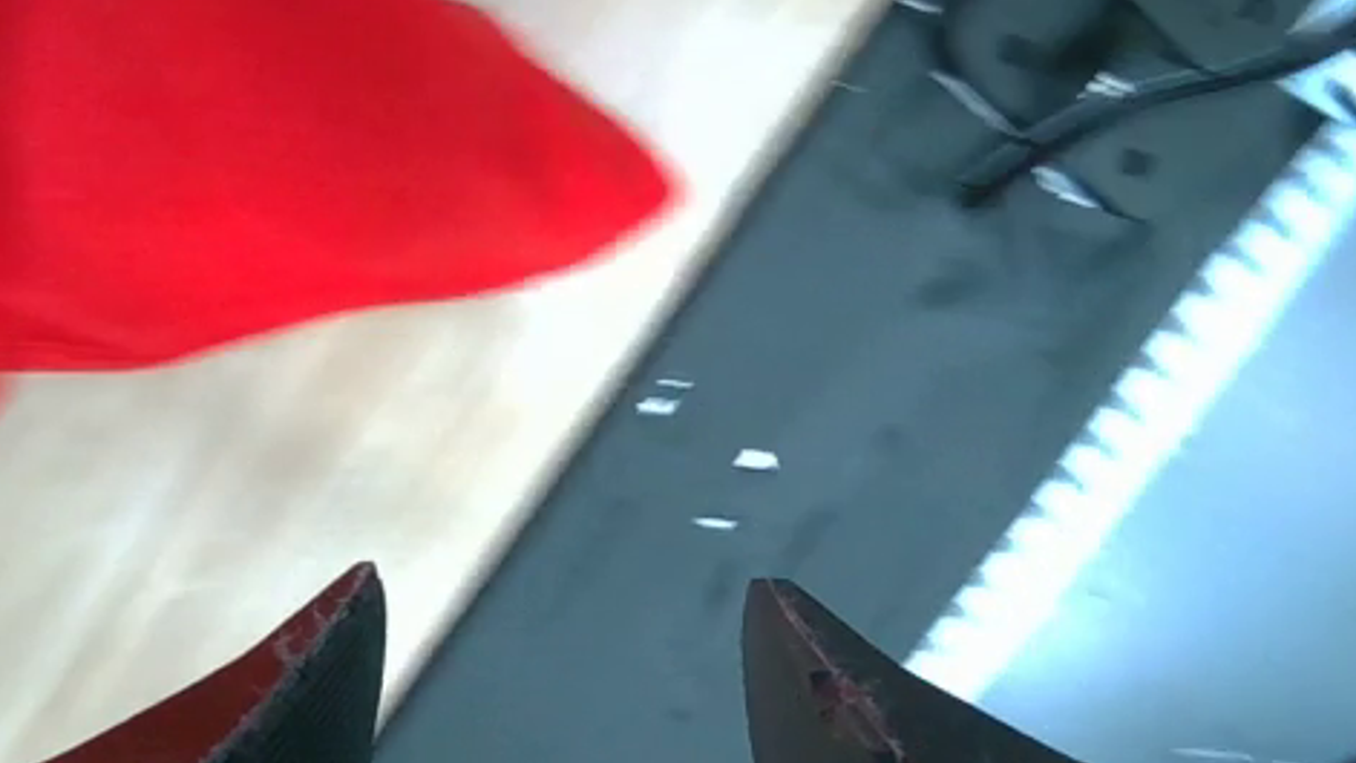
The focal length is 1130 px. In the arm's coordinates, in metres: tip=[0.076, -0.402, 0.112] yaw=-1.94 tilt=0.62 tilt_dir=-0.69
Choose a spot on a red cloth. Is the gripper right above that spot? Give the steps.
Red cloth: pixel (70, 67)
Going straight down, the gripper lands at: (470, 407)
Gap right in the image ~ -0.070 m
Gap up in the image ~ 0.068 m
Image right, in the arm's axes = (cos(yaw), sin(yaw)) = (cos(-1.94), sin(-1.94)) = (-0.361, -0.933)
Image up, in the arm's axes = (-sin(yaw), cos(yaw)) = (0.933, -0.361)
Move = gap right * image right + gap up * image up = -0.070 * (-0.361, -0.933) + 0.068 * (0.933, -0.361) = (0.089, 0.041) m
New position = tip + move = (0.076, -0.402) + (0.089, 0.041) = (0.165, -0.361) m
Length of the move = sqrt(0.089**2 + 0.041**2) = 0.098 m
Lined up (within 0.02 m)? 0.098 >= 0.02, so no
